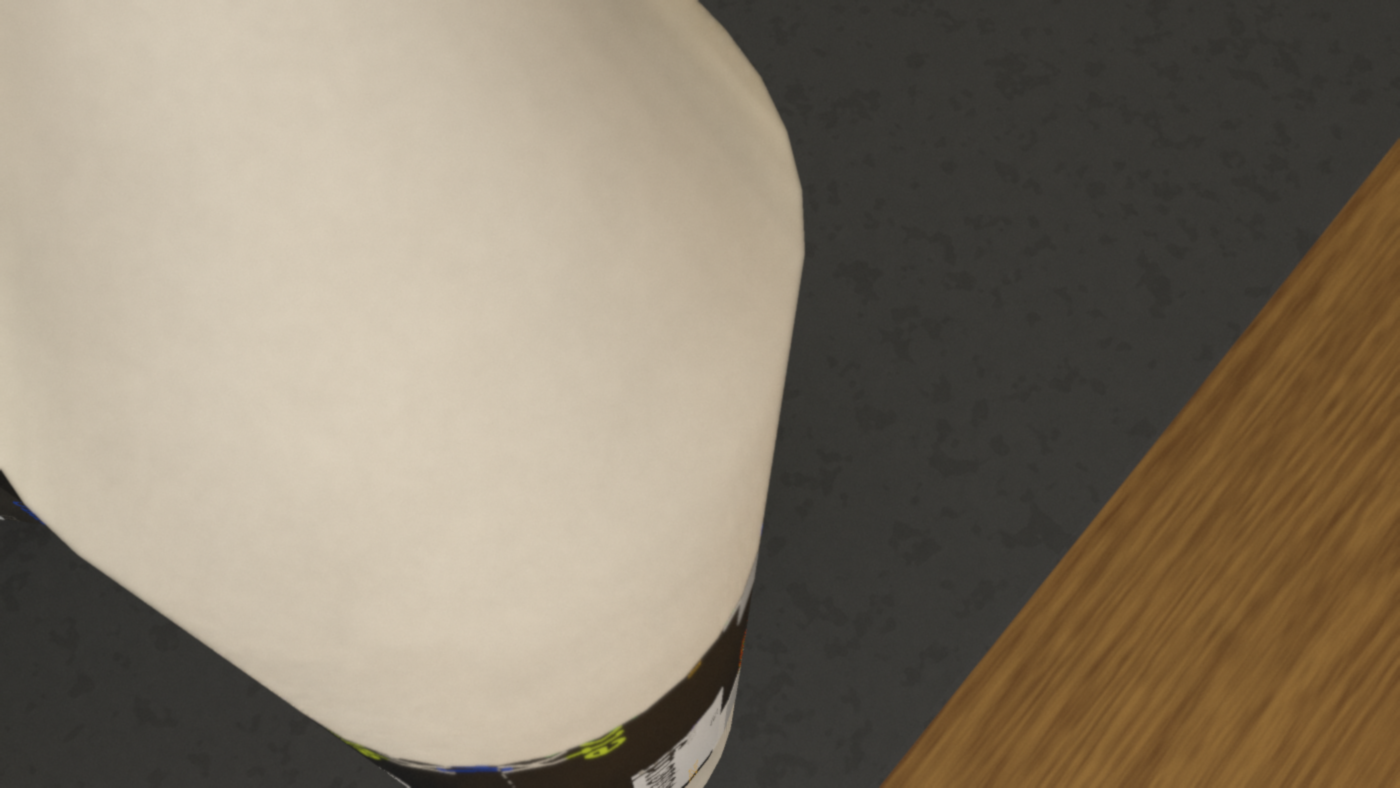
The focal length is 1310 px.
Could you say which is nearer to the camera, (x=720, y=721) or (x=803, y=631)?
(x=720, y=721)

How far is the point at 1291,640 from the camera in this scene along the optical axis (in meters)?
1.169

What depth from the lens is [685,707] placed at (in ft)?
0.709

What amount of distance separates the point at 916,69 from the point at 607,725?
0.994 ft

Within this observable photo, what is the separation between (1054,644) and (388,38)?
115.5 cm

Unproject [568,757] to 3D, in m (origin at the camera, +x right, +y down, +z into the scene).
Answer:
(-0.020, 0.054, 0.196)

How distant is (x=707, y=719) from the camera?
0.827ft

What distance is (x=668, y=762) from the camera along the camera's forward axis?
25.1cm

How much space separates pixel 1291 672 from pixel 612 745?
111.1 cm

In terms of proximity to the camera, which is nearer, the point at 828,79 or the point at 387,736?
the point at 387,736

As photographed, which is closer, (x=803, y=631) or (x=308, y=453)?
(x=308, y=453)

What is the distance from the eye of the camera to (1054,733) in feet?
3.719

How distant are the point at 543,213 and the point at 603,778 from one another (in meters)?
0.147

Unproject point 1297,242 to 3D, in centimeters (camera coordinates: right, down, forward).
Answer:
(18.6, -4.7, 40.7)

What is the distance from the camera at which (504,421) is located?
10.9 centimetres

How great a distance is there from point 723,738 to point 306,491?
22.6cm

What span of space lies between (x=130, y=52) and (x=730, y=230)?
5.4 cm

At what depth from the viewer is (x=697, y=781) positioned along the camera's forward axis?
31.6 centimetres

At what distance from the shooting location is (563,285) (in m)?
0.106

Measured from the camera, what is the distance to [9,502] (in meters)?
0.350

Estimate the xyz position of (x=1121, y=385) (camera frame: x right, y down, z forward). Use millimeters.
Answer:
(124, -3, 387)

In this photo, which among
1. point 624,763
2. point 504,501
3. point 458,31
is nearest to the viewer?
point 458,31

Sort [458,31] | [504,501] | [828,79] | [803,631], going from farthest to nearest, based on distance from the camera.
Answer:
[828,79]
[803,631]
[504,501]
[458,31]
